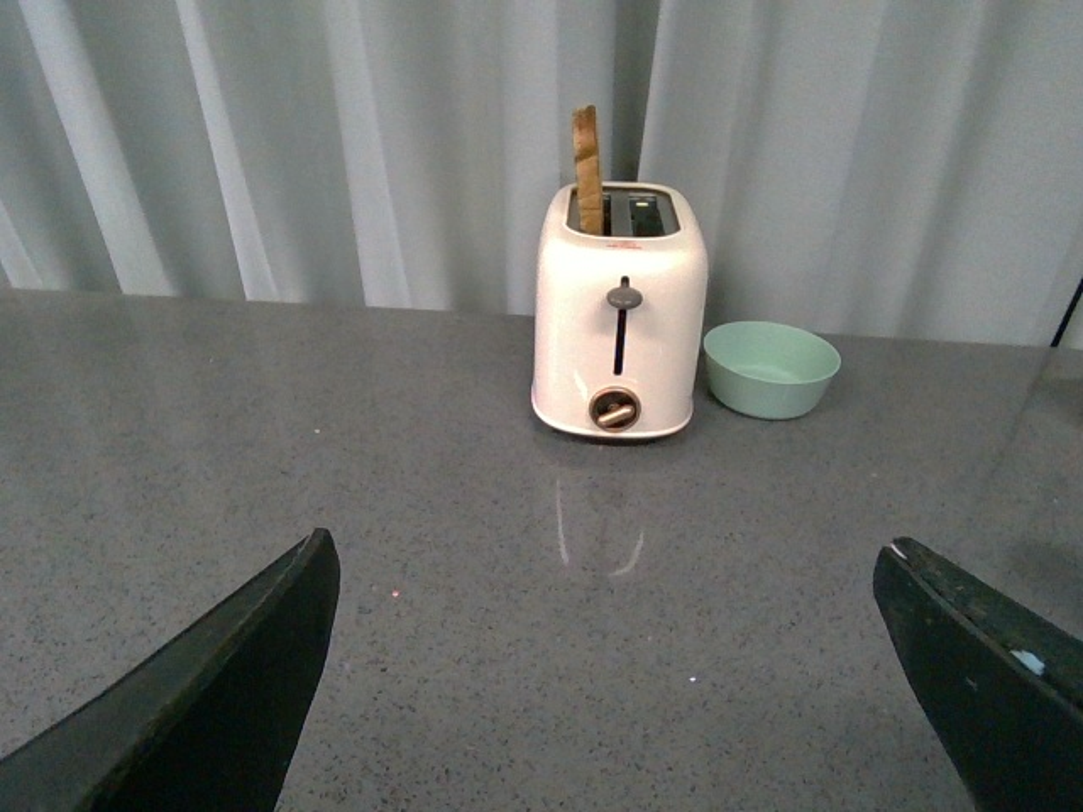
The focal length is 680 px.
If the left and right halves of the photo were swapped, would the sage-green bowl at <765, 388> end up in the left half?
yes
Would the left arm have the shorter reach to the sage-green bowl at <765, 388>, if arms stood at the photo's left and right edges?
no
